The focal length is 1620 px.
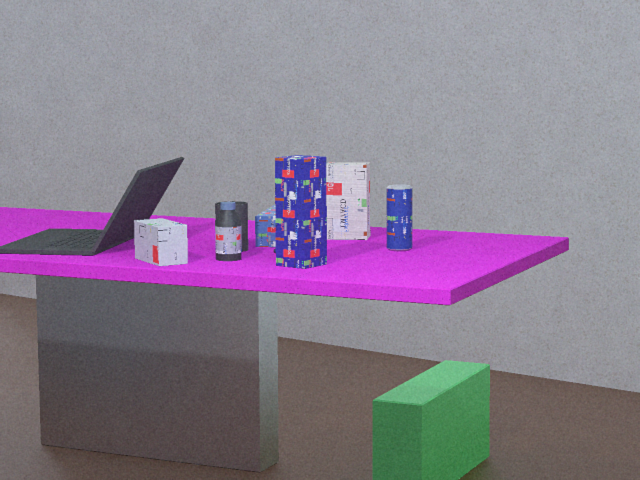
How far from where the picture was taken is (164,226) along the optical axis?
3.16 metres

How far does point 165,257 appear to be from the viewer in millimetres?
3169

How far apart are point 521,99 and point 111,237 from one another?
10.368 feet

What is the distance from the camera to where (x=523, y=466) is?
5080mm

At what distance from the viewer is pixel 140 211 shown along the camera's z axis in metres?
3.48

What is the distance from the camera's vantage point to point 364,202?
3502mm

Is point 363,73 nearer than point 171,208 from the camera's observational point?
Yes

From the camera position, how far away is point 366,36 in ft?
21.88

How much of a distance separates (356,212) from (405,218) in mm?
200

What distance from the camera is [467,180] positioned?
6436 millimetres

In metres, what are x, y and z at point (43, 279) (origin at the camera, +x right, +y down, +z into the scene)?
(-0.899, 0.128, 5.278)

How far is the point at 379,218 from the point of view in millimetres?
6732

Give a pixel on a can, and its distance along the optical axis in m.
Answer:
[399, 217], 3.329 m

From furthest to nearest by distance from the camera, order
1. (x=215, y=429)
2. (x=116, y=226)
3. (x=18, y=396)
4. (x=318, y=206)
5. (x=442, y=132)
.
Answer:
(x=442, y=132), (x=18, y=396), (x=215, y=429), (x=116, y=226), (x=318, y=206)

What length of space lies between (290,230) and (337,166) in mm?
407

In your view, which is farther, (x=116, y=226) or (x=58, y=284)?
(x=58, y=284)

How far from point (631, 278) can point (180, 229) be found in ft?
10.47

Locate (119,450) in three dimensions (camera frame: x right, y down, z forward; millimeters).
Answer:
(-647, 679, 5237)
